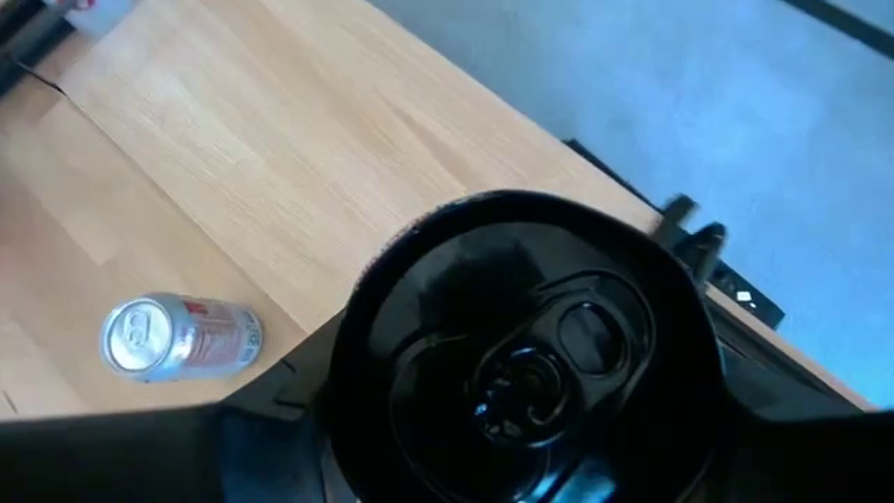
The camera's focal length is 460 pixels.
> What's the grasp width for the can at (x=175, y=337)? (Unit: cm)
6.1
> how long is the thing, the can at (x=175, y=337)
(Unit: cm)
12.7
